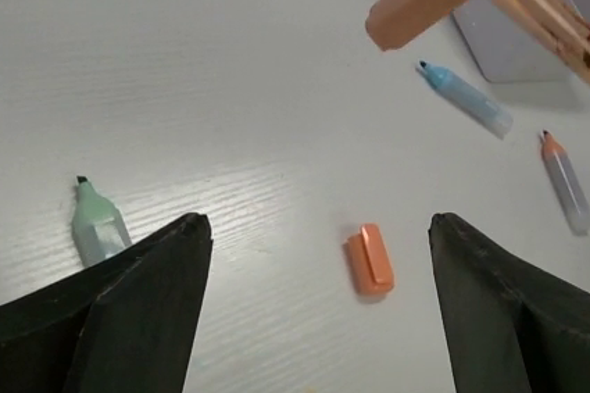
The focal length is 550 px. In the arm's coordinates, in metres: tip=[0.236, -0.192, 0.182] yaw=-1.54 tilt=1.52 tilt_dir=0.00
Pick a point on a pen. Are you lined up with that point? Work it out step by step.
Pen: pixel (442, 79)
Going straight down, the gripper lands at: (178, 371)
Gap right in the image ≈ 0.187 m
Gap up in the image ≈ 0.265 m
Image right, in the arm's axes = (cos(yaw), sin(yaw)) = (cos(-1.54), sin(-1.54)) = (0.031, -1.000)
Image up, in the arm's axes = (-sin(yaw), cos(yaw)) = (1.000, 0.031)
Move = gap right × image right + gap up × image up = 0.187 × (0.031, -1.000) + 0.265 × (1.000, 0.031) = (0.271, -0.179) m
New position = tip + move = (0.236, -0.192) + (0.271, -0.179) = (0.507, -0.371) m
Length of the move = √(0.271² + (-0.179)²) = 0.325 m
Lined up (within 0.02 m)? 0.325 ≥ 0.02, so no
